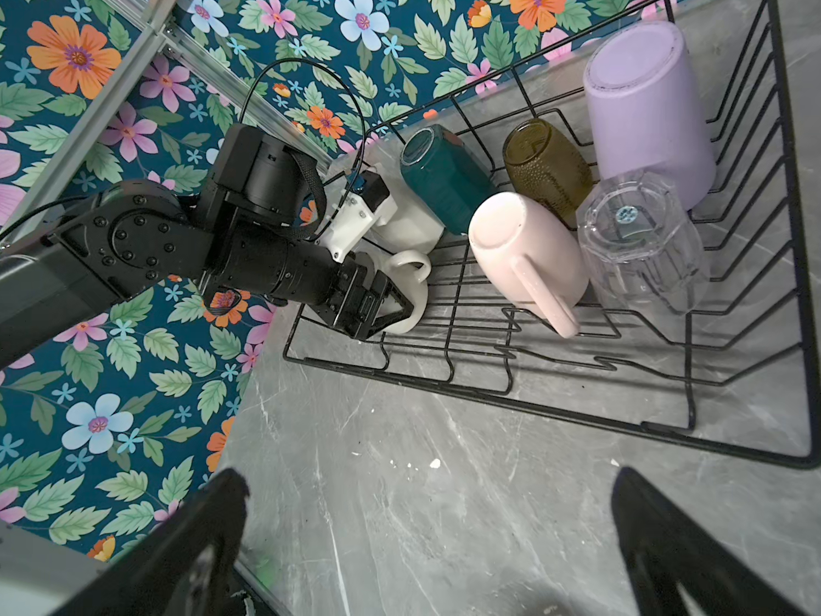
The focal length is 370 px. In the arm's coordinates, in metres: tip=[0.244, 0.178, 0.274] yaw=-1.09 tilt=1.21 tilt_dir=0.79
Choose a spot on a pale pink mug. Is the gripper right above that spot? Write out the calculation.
Pale pink mug: at (526, 248)
Where the gripper would land: (659, 531)
Offset right in the picture ≈ -0.007 m
Offset up in the picture ≈ 0.165 m
Picture right, in the arm's axes = (cos(yaw), sin(yaw)) = (cos(-1.09), sin(-1.09)) = (0.462, -0.887)
Picture up, in the arm's axes = (-sin(yaw), cos(yaw)) = (0.887, 0.462)
Move = offset right · picture right + offset up · picture up = -0.007 · (0.462, -0.887) + 0.165 · (0.887, 0.462) = (0.143, 0.082) m
Target = tip + move = (0.244, 0.178) + (0.143, 0.082) = (0.387, 0.260) m
Length of the move = √(0.143² + 0.082²) = 0.165 m
Lined up (within 0.02 m)? 0.165 ≥ 0.02, so no
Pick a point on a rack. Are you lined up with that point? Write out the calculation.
Rack: at (708, 379)
Where the gripper would land: (659, 531)
Offset right in the picture ≈ 0.065 m
Offset up in the picture ≈ 0.087 m
Picture right, in the arm's axes = (cos(yaw), sin(yaw)) = (cos(-1.09), sin(-1.09)) = (0.462, -0.887)
Picture up, in the arm's axes = (-sin(yaw), cos(yaw)) = (0.887, 0.462)
Move = offset right · picture right + offset up · picture up = 0.065 · (0.462, -0.887) + 0.087 · (0.887, 0.462) = (0.107, -0.017) m
Target = tip + move = (0.244, 0.178) + (0.107, -0.017) = (0.351, 0.161) m
Length of the move = √(0.107² + (-0.017)²) = 0.108 m
Lined up (within 0.02 m)? 0.108 ≥ 0.02, so no
